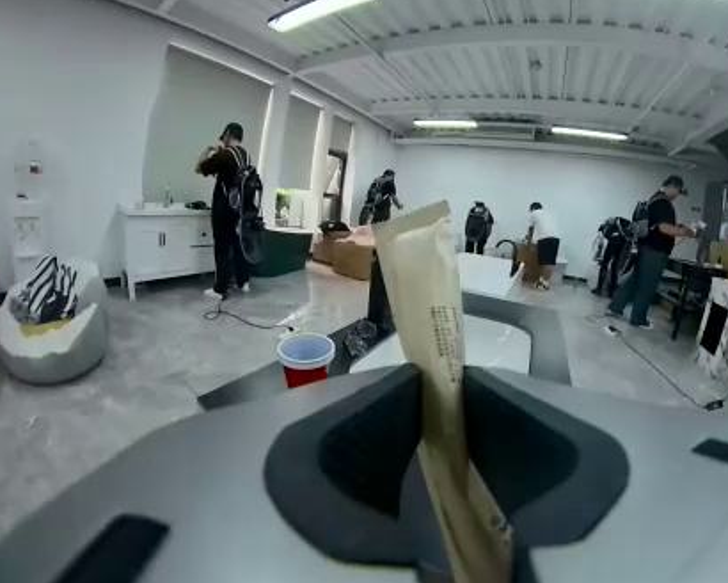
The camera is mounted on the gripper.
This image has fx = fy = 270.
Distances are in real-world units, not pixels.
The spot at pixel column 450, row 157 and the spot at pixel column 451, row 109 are 3.9 ft apart.
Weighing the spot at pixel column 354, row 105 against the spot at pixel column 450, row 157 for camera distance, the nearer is the spot at pixel column 354, row 105.
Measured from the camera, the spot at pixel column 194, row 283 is 9.5 ft away.
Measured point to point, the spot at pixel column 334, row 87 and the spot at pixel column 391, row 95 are 3.1 ft apart.
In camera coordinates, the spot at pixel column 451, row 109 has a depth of 11.2 ft.
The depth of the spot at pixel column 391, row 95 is 12.1 ft.
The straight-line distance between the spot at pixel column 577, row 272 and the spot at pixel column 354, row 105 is 16.6 ft.
